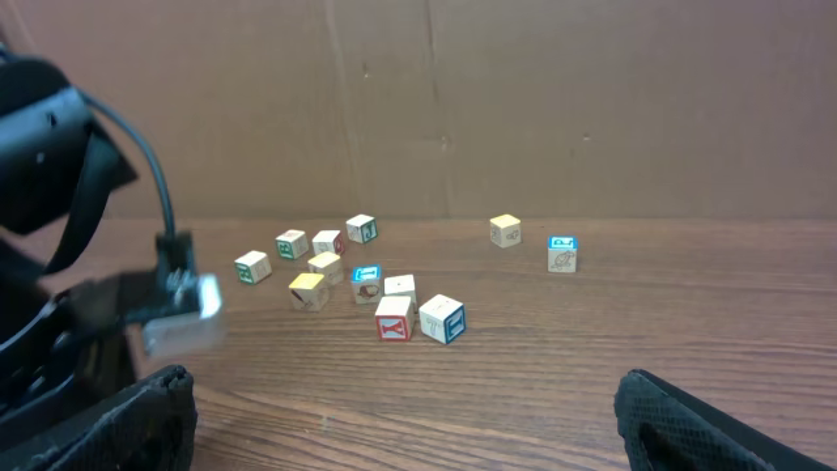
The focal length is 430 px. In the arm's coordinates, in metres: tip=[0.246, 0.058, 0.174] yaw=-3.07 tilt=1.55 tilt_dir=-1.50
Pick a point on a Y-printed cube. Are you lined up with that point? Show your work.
Y-printed cube: at (442, 309)
Spot straight below the gripper: below the image
Error right in the image ≈ 0.005 m
Error up in the image ≈ 0.248 m
Image right, in the arm's axes = (cos(yaw), sin(yaw)) = (cos(-3.07), sin(-3.07)) = (-0.997, -0.072)
Image up, in the arm's axes = (-sin(yaw), cos(yaw)) = (0.072, -0.997)
Move = error right × image right + error up × image up = 0.005 × (-0.997, -0.072) + 0.248 × (0.072, -0.997) = (0.013, -0.248) m
New position = tip + move = (0.246, 0.058) + (0.013, -0.248) = (0.259, -0.190) m
Distance to move = √(0.013² + (-0.248)²) = 0.248 m
Lined up (within 0.02 m)? 0.248 ≥ 0.02, so no
